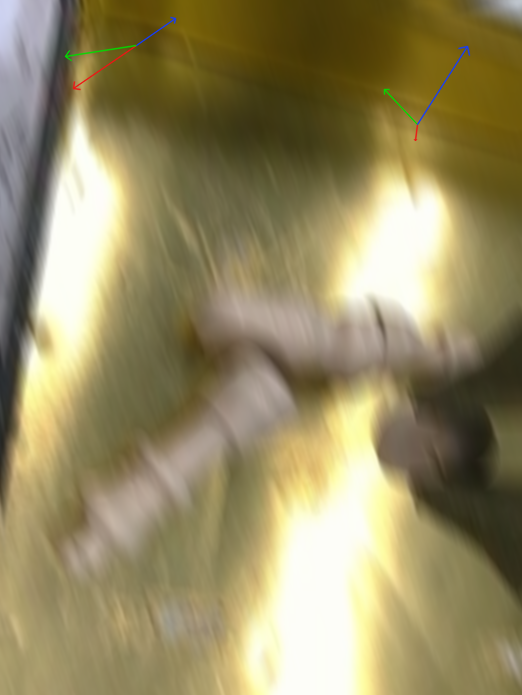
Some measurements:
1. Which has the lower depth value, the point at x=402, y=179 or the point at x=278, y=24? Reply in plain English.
I'd say the point at x=278, y=24.
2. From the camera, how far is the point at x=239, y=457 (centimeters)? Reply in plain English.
I'd estimate 19 cm.
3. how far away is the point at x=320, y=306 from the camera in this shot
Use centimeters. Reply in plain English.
19 cm from the camera.
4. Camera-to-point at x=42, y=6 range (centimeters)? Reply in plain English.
About 19 cm.
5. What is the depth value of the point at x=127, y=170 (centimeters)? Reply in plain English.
I'd say 18 cm.
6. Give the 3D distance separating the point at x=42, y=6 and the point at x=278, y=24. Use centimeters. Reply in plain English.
Around 5 cm.
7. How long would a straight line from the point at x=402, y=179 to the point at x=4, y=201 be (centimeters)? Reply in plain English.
Roughly 9 cm in a straight line.
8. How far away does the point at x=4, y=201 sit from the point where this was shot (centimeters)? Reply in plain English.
It's roughly 18 cm from the lens.
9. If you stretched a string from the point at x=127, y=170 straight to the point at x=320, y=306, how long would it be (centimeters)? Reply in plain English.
About 5 cm, straight-line.
